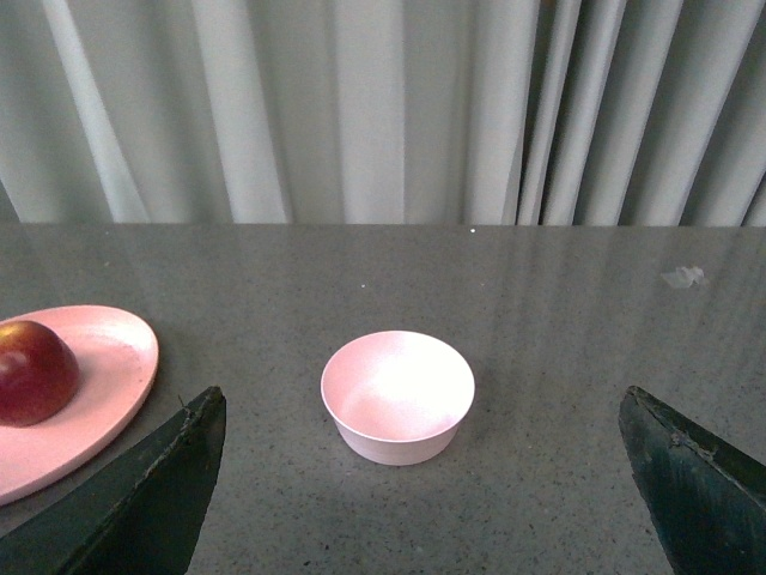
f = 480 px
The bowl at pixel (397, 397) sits 33.0cm from the gripper's fingertips.
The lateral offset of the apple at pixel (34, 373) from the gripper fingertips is 28.3cm to the left.
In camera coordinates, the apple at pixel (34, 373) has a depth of 37.1cm.
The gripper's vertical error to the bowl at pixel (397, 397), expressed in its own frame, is 22.2cm down.
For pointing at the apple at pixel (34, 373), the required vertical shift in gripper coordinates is down.
